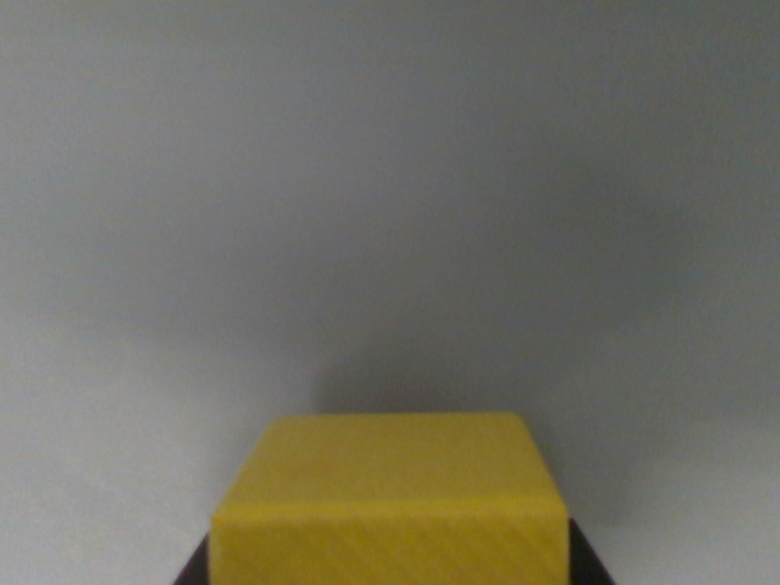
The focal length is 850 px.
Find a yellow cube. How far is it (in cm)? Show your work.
Location: (404, 497)
Edge pixels: (223, 499), (560, 499)
Size in the image = 560 − 223 = 337 px
True size ≈ 4.2 cm
Distance from the camera = focal length × true size ÷ size in the image = 850 × 4.2 ÷ 337 = 10.6 cm
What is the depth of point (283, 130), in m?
0.15
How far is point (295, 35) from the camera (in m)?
0.15
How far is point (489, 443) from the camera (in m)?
0.13
